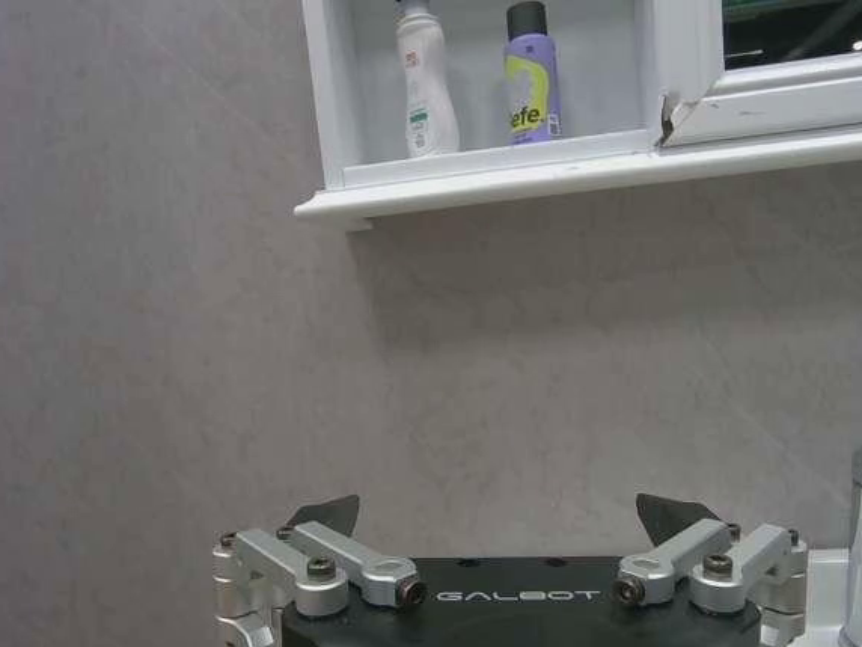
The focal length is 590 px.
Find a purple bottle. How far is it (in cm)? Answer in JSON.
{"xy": [531, 52], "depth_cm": 49.1}
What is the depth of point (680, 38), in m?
0.438
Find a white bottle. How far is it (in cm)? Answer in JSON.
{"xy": [430, 124], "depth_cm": 50.5}
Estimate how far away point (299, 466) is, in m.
0.650
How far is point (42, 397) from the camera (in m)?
0.678
